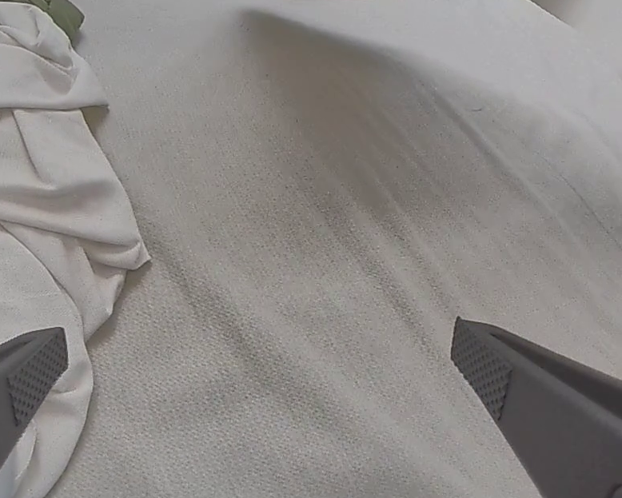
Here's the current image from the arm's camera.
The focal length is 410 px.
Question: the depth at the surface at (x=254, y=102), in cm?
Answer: 29.7 centimeters

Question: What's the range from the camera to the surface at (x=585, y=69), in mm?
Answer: 677 millimeters

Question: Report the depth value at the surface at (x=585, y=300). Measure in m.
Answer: 0.286 meters

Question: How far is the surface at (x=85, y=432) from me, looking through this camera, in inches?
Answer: 5.8 inches

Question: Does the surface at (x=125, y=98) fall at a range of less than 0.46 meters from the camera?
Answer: yes

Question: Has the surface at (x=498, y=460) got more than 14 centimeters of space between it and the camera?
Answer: yes

